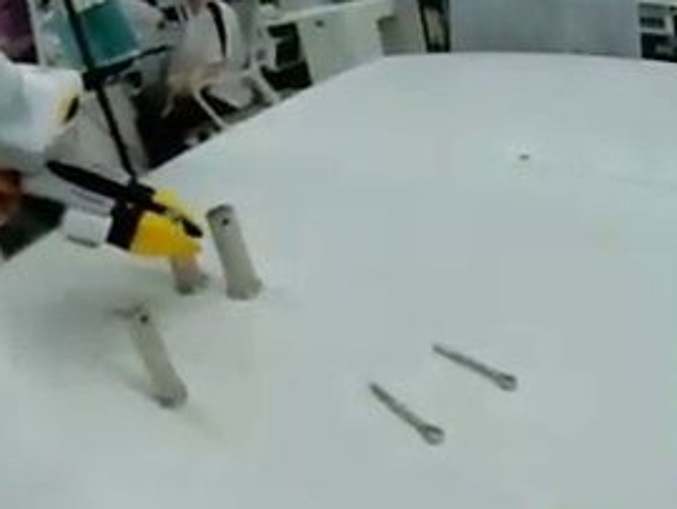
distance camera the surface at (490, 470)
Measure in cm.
It's 21.2 cm away.
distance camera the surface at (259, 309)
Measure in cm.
It's 35.5 cm away.
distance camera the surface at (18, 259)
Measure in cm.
It's 53.9 cm away.
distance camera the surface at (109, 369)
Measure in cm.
It's 32.2 cm away.
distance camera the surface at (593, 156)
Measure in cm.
It's 48.8 cm away.
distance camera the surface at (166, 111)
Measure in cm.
It's 235.1 cm away.
